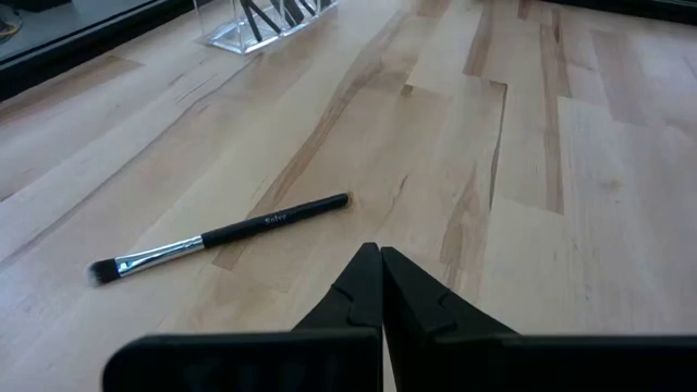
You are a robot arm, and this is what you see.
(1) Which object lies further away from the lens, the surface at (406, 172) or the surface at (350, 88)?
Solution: the surface at (350, 88)
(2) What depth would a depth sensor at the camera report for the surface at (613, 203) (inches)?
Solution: approx. 8.9 inches
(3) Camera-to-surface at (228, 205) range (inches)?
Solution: approx. 8.1 inches
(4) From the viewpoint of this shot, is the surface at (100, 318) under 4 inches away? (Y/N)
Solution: N
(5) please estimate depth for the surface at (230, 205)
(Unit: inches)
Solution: approx. 8.1 inches
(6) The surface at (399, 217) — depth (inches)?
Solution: approx. 8.2 inches
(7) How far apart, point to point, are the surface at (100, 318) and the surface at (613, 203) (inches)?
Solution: approx. 11.6 inches
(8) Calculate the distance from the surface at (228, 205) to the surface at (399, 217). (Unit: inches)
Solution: approx. 4.0 inches
